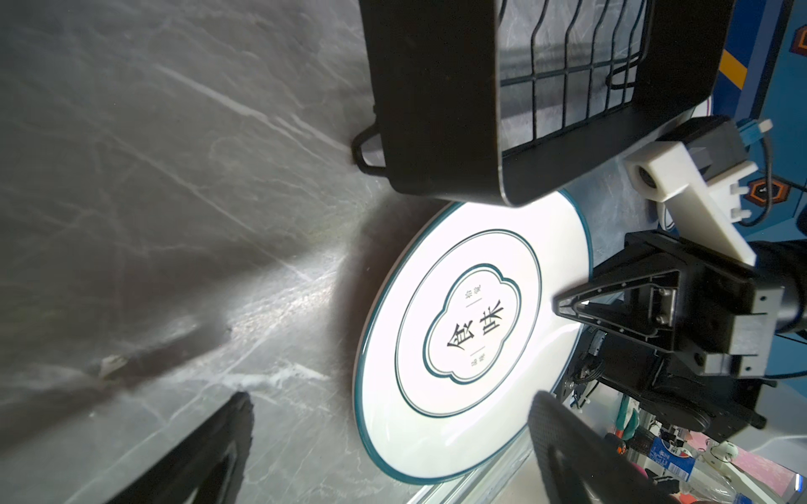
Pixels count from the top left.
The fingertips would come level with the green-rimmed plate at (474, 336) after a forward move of 9.2cm.
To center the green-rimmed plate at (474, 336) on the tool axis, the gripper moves 6.0cm right and 5.6cm down.
